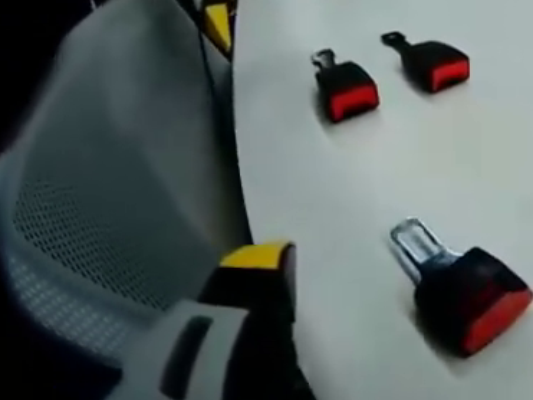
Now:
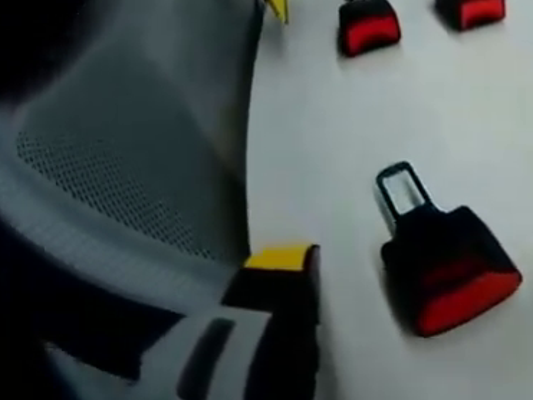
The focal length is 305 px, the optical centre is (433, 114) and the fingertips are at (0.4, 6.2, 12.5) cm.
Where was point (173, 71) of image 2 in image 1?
[142, 132]
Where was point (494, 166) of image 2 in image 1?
[486, 211]
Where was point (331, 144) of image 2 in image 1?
[335, 206]
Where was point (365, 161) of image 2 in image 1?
[371, 218]
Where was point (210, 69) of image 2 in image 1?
[177, 130]
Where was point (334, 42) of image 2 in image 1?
[315, 108]
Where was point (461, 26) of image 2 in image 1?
[433, 89]
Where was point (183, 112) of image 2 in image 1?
[156, 176]
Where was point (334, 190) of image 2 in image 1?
[350, 248]
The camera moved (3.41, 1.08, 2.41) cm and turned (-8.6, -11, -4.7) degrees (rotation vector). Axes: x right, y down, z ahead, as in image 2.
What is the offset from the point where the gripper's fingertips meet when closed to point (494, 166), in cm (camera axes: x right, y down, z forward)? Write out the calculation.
Match in image 1: (486, 211)
Lens distortion: small
Without the rotation = (486, 211) rotated by (8.6, 11, 4.7) degrees = (539, 172)
Disparity in x = 539 - 494 = 45 px
Pixels from centre = 539 - 433 = 106 px
Depth = (focal length × move right - pixels from centre × move ahead) / disparity = (305 × 3.41 - 106 × 2.41) / 45 = (1040.05 - 255.46) / 45 = 784.59 / 45 = 17.4 cm
Right of the camera ≈ 3.6 cm
Down from the camera ≈ 3.1 cm
Offset = (right, down, depth) - fingertips = (3.6, 3.1, 17.4) - (0.4, 6.2, 12.5) = (3.2, -3.1, 4.9) cm
Between the fingers? no
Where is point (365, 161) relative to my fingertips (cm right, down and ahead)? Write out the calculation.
Match in image 1: (371, 218)
Lens distortion: small
Without the rotation = (371, 218) rotated by (8.6, 11, 4.7) degrees = (426, 165)
Disparity in x = 426 - 365 = 61 px
Pixels from centre = 426 - 433 = -7 px
Depth = (focal length × move right - pixels from centre × move ahead) / disparity = (305 × 3.41 - (-7) × 2.41) / 61 = (1040.05 - (-16.87)) / 61 = 1056.92 / 61 = 17.3 cm
Right of the camera ≈ -4.0 cm
Down from the camera ≈ 2.8 cm
Offset = (right, down, depth) - fingertips = (-4.0, 2.8, 17.3) - (0.4, 6.2, 12.5) = (-4.4, -3.4, 4.8) cm
Between the fingers? no
